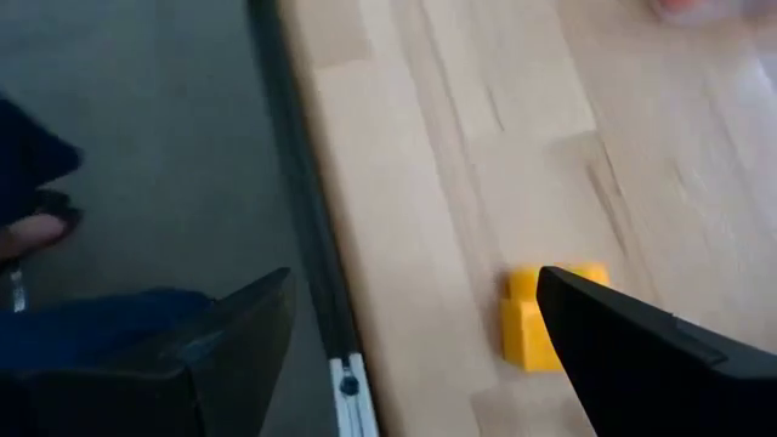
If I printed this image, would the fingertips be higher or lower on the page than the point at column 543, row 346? The fingertips are higher in the image.
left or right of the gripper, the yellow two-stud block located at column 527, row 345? Hmm, right.
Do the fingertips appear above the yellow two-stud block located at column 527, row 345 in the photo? Yes.
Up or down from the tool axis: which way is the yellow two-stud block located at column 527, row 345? The gripper should go down.
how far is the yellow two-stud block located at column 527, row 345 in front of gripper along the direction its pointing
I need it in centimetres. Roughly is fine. 9 centimetres.
